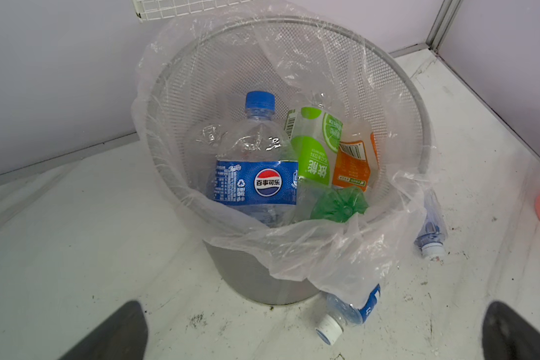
> from the fingertips, is the blue label at pixel column 249, row 182 under 600mm away
Reply YES or NO.
YES.
